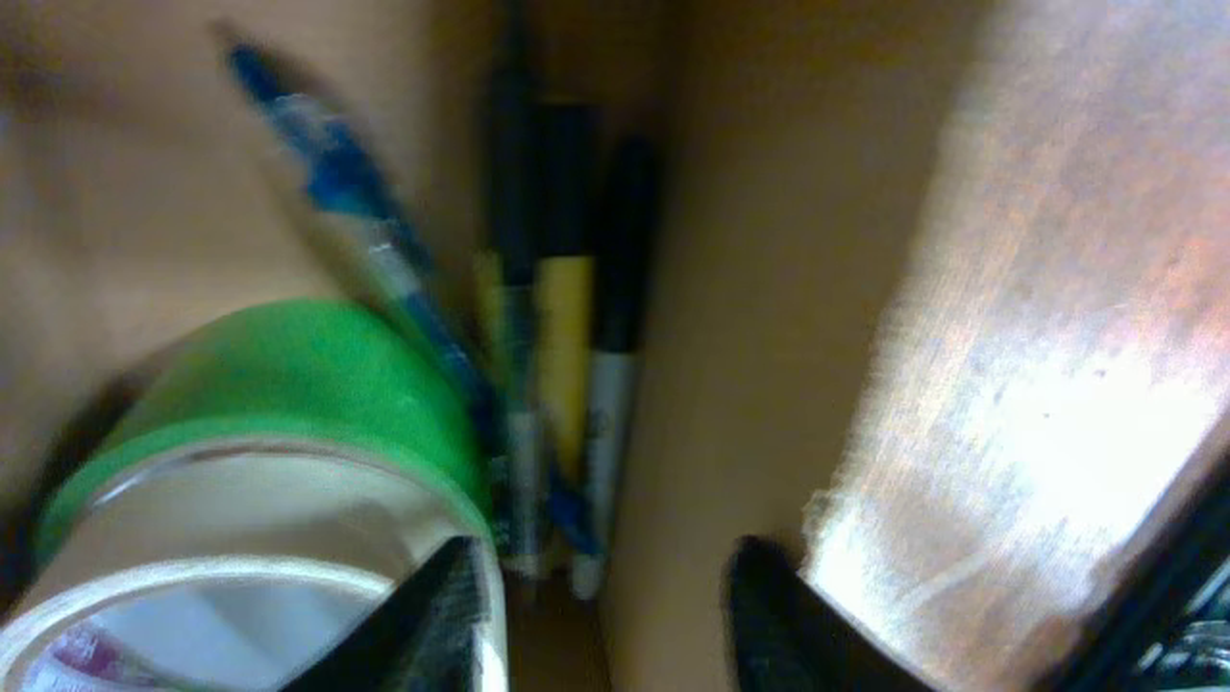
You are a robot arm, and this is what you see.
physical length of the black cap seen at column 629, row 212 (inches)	2.0
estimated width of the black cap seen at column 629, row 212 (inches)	0.5
